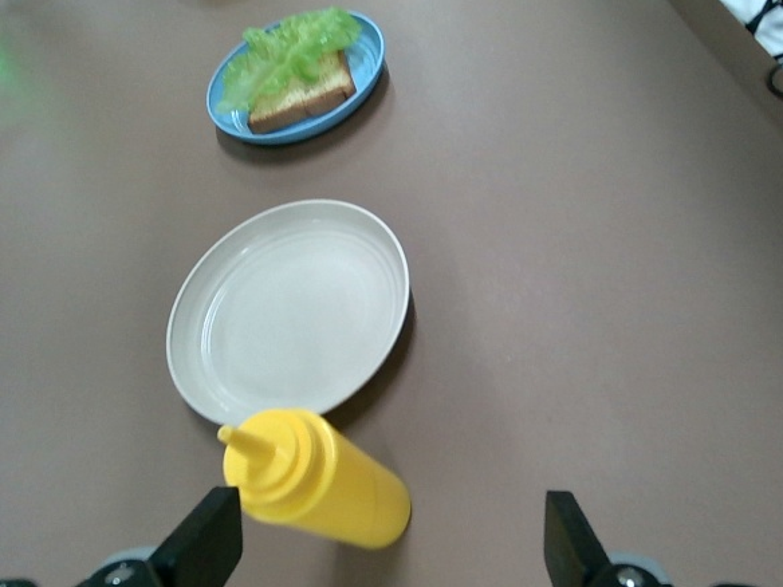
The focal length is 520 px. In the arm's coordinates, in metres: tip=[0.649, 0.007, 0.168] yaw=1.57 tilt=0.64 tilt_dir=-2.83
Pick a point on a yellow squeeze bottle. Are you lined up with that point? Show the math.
Yellow squeeze bottle: pixel (296, 472)
Going straight down, the gripper lands at: (476, 541)
Error right in the picture ≈ -0.047 m
Error up in the picture ≈ 0.016 m
Picture right, in the arm's axes = (cos(yaw), sin(yaw)) = (cos(1.57), sin(1.57)) = (0.001, 1.000)
Picture up, in the arm's axes = (-sin(yaw), cos(yaw)) = (-1.000, 0.001)
Move = error right * picture right + error up * picture up = -0.047 * (0.001, 1.000) + 0.016 * (-1.000, 0.001) = (-0.016, -0.047) m
Goal = tip + move = (0.649, 0.007) + (-0.016, -0.047) = (0.633, -0.040) m
Length of the move = sqrt((-0.016)^2 + (-0.047)^2) = 0.050 m
Lined up (within 0.02 m)? 0.050 >= 0.02, so no
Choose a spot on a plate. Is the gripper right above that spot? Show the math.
Plate: pixel (287, 316)
Going straight down, the gripper lands at: (476, 541)
Error right in the picture ≈ -0.142 m
Error up in the picture ≈ 0.169 m
Picture right, in the arm's axes = (cos(yaw), sin(yaw)) = (cos(1.57), sin(1.57)) = (0.001, 1.000)
Picture up, in the arm's axes = (-sin(yaw), cos(yaw)) = (-1.000, 0.001)
Move = error right * picture right + error up * picture up = -0.142 * (0.001, 1.000) + 0.169 * (-1.000, 0.001) = (-0.169, -0.142) m
Goal = tip + move = (0.649, 0.007) + (-0.169, -0.142) = (0.480, -0.135) m
Length of the move = sqrt((-0.169)^2 + (-0.142)^2) = 0.221 m
Lined up (within 0.02 m)? 0.221 >= 0.02, so no
